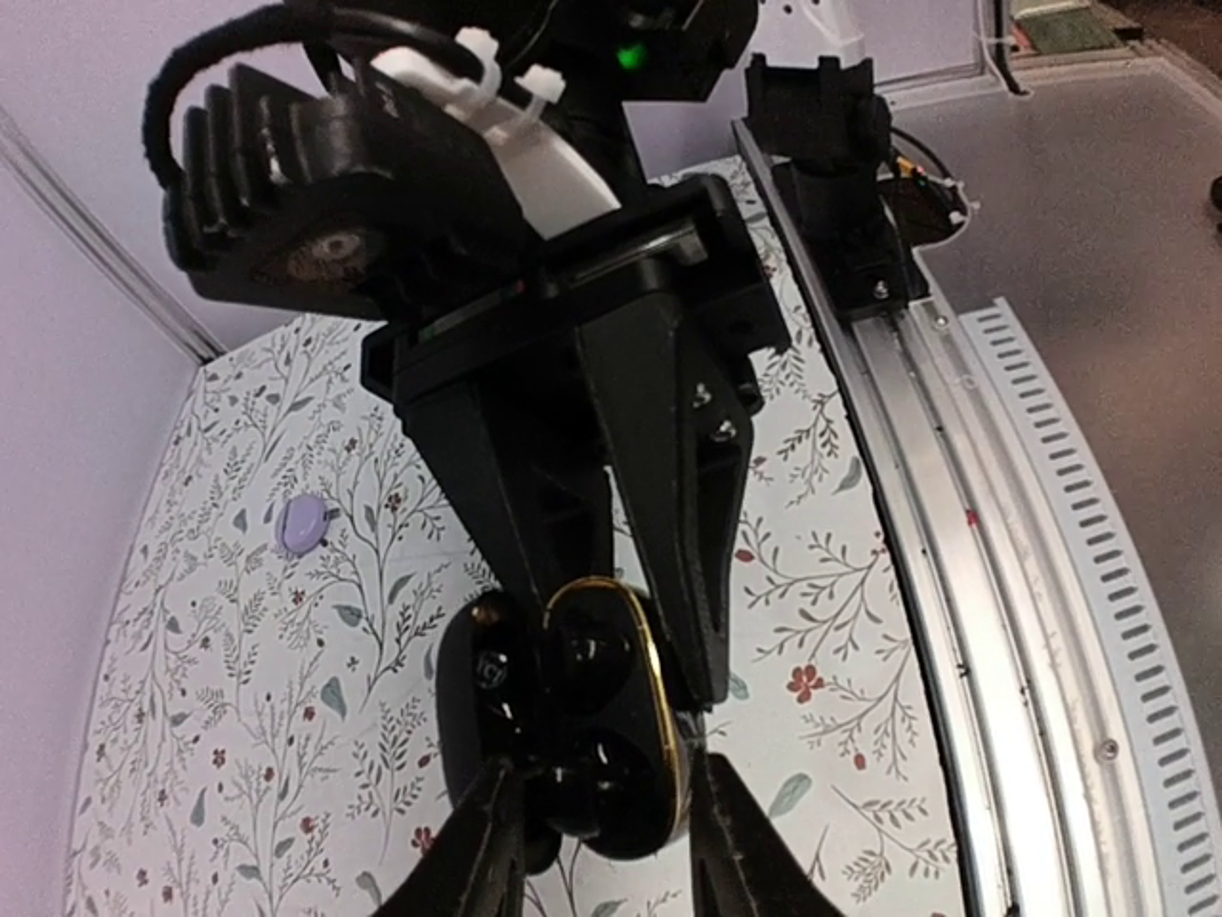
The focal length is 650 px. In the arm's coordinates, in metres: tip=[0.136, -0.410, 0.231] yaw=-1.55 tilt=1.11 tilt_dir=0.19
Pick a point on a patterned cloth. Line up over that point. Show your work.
Patterned cloth: pixel (260, 772)
Going straight down, the gripper lands at: (624, 786)
Gap right in the picture ≈ -0.333 m
Gap up in the picture ≈ 0.027 m
Picture right, in the arm's axes = (cos(yaw), sin(yaw)) = (cos(-1.55), sin(-1.55)) = (0.021, -1.000)
Picture up, in the arm's axes = (-sin(yaw), cos(yaw)) = (1.000, 0.021)
Move = gap right × picture right + gap up × picture up = -0.333 × (0.021, -1.000) + 0.027 × (1.000, 0.021) = (0.020, 0.334) m
New position = tip + move = (0.136, -0.410) + (0.020, 0.334) = (0.156, -0.076) m
Length of the move = √(0.020² + 0.334²) = 0.335 m
Lined up before moving (within 0.02 m)? 0.335 ≥ 0.02, so no
